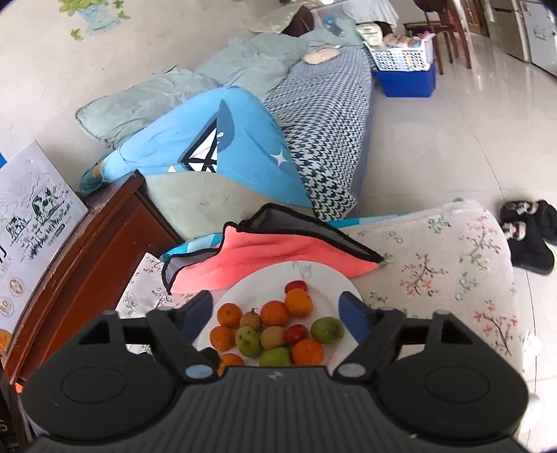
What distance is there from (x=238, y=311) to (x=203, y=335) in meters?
0.061

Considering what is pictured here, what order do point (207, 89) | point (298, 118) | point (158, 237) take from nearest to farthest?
point (158, 237) < point (298, 118) < point (207, 89)

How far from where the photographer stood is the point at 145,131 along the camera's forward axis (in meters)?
0.398

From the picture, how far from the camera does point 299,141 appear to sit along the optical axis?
0.506 m

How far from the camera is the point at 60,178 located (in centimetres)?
37.8

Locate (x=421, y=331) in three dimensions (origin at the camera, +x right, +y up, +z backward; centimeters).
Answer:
(5.3, -3.5, -7.8)

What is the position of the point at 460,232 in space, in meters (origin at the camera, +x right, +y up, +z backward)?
(0.229, 0.002, -0.259)

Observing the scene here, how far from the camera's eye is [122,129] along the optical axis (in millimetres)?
649

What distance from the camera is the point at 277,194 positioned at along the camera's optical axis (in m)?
0.393

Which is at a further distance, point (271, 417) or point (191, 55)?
point (191, 55)

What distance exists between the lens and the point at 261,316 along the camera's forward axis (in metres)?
0.282

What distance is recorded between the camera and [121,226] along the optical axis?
0.444 meters

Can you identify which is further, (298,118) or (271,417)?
(298,118)

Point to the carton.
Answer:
(31, 209)

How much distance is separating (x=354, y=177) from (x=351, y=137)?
14.0 cm

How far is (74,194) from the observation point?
410mm

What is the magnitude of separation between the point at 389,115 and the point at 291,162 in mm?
1213

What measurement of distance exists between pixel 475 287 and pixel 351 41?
1.709 metres
